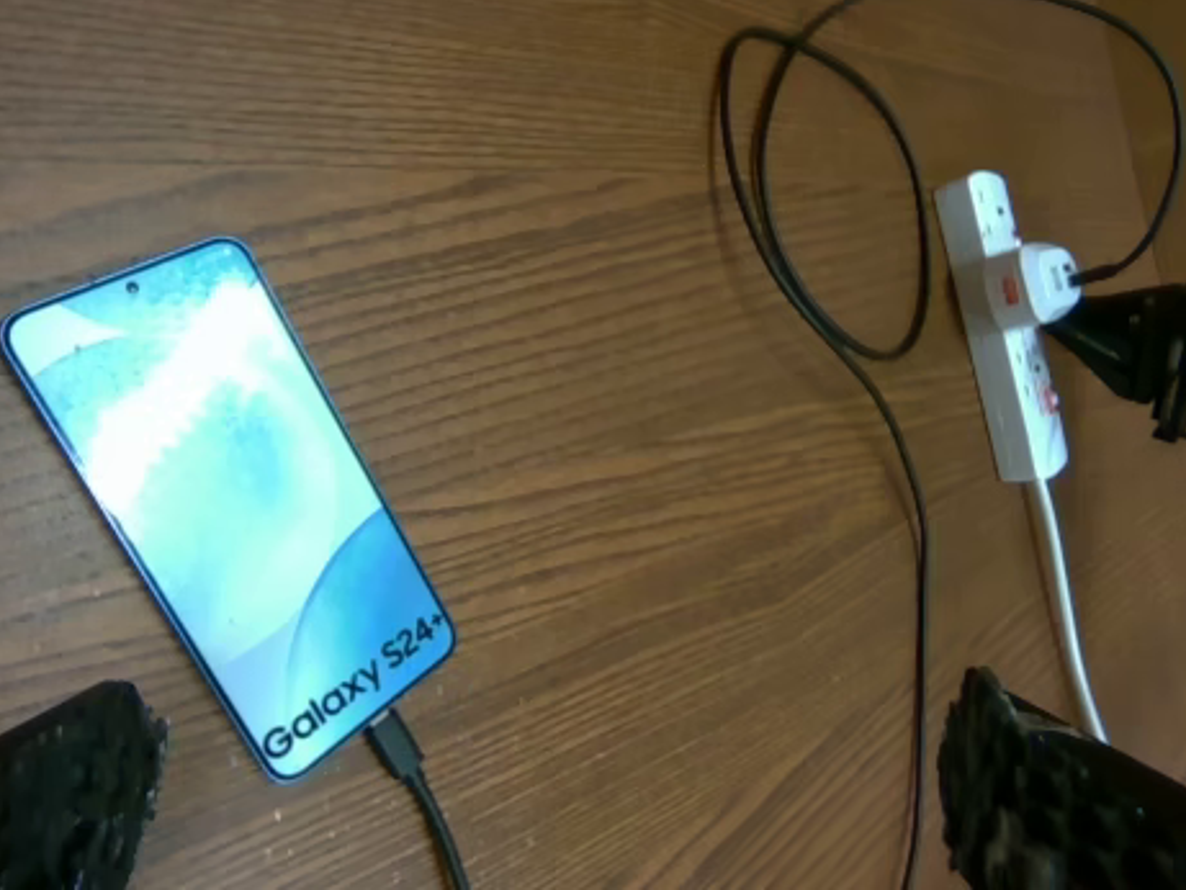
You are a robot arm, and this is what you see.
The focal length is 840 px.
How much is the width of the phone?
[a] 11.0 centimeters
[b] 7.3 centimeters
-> [b]
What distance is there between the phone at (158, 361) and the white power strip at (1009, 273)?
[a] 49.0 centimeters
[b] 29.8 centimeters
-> [a]
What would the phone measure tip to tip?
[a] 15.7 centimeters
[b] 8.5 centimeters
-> [a]
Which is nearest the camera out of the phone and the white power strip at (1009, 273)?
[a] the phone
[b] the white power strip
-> [a]
